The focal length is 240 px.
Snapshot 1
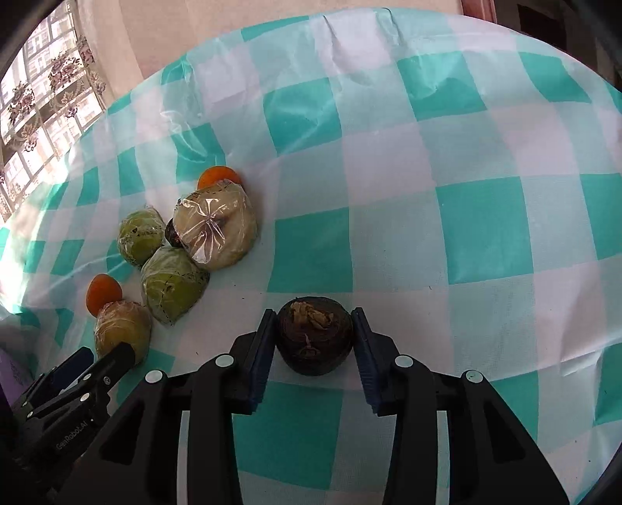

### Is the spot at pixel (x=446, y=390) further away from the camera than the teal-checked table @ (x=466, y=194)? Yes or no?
No.

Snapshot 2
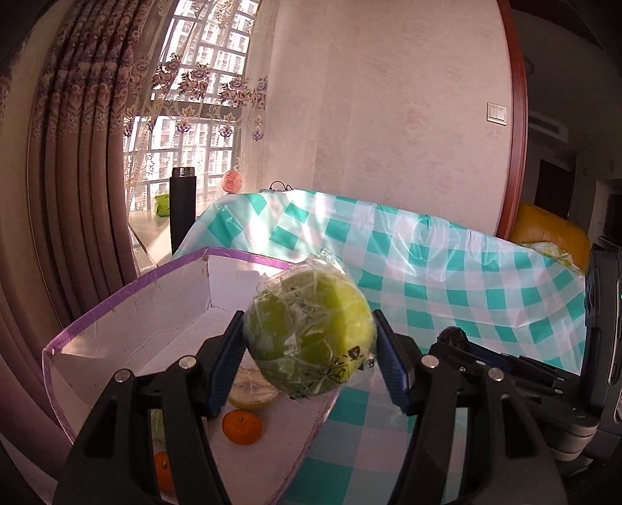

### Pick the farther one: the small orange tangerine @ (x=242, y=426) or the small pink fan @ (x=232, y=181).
The small pink fan.

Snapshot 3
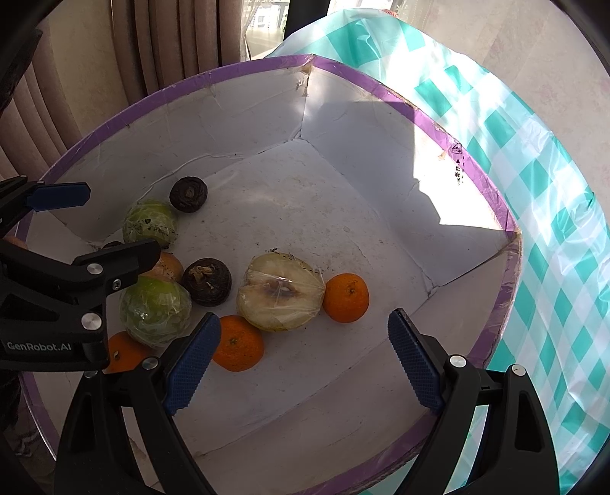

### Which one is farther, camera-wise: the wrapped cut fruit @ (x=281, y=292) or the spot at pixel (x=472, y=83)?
The spot at pixel (x=472, y=83).

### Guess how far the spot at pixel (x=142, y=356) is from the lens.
134 millimetres.

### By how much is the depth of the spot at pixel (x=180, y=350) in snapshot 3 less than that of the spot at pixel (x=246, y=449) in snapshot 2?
109 millimetres.

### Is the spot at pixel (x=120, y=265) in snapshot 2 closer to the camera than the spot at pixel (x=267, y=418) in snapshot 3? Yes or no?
No.

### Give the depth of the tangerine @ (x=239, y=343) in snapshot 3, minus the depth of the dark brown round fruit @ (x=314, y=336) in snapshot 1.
40 millimetres.

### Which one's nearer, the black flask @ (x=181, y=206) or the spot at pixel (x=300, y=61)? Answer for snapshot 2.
The black flask @ (x=181, y=206).

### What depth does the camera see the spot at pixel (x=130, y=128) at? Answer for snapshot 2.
625 millimetres.

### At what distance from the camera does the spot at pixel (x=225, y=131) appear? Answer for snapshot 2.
1050 millimetres.

